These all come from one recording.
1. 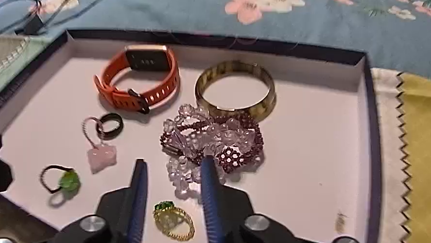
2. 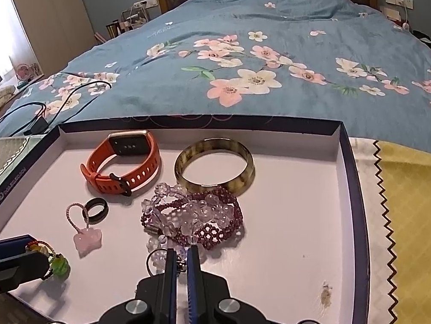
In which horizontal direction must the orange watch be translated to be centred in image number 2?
Right
